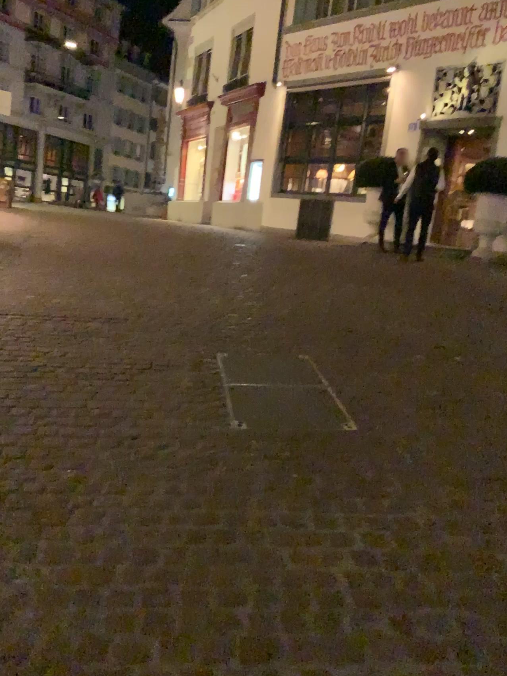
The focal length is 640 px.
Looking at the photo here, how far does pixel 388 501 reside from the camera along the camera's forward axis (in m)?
2.53

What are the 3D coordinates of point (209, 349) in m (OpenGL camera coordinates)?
(-0.30, -0.08, -4.32)

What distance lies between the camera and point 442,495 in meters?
2.60

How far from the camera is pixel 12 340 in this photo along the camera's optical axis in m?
4.22

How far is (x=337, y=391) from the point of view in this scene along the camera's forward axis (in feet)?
12.1

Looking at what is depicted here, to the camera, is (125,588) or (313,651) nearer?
(313,651)

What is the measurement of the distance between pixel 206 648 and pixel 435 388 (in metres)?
2.53

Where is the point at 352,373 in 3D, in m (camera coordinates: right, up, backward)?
(0.63, -0.23, -4.03)

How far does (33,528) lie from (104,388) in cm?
137

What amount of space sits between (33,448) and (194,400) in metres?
0.92

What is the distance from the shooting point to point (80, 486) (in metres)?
2.48

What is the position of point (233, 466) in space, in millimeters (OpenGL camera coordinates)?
(-88, -553, -2739)

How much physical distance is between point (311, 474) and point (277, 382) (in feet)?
3.67

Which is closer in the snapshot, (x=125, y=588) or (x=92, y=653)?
(x=92, y=653)

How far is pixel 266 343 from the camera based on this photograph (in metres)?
4.55

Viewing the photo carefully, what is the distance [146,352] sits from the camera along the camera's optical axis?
13.6ft

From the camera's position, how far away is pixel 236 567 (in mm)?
2067

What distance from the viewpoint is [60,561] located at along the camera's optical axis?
6.65 ft

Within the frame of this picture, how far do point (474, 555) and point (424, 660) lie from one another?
582 millimetres

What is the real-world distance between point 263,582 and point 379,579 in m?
0.38
